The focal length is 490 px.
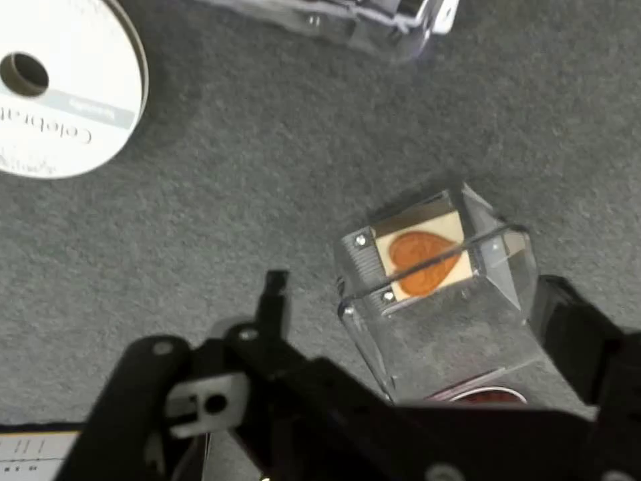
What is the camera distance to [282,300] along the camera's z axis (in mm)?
137

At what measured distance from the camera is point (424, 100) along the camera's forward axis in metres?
0.277

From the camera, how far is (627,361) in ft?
0.349

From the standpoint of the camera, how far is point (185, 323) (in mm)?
331

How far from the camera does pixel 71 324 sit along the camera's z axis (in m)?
0.318

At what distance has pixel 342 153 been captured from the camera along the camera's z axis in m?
0.286

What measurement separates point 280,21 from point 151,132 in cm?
8.8

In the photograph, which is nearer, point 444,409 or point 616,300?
point 444,409

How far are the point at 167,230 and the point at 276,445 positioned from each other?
0.712ft

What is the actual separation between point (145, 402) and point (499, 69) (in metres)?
0.259

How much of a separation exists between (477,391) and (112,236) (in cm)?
31.0

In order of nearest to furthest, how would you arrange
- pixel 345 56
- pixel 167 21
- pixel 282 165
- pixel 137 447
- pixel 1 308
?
1. pixel 137 447
2. pixel 167 21
3. pixel 345 56
4. pixel 282 165
5. pixel 1 308

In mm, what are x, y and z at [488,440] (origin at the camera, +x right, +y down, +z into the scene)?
(30, 36, 87)

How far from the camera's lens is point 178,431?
0.364 ft

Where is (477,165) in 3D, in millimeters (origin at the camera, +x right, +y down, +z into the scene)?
(98, -47, 306)

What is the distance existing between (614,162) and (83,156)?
0.321 meters

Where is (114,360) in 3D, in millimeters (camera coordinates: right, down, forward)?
(-142, 83, 339)

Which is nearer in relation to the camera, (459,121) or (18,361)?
(459,121)

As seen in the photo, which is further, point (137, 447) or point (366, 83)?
point (366, 83)

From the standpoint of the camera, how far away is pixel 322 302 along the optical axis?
340mm

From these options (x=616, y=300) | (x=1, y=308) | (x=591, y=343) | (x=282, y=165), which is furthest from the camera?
(x=616, y=300)

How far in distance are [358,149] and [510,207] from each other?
0.387 feet

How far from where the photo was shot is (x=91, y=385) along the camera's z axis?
13.69 inches
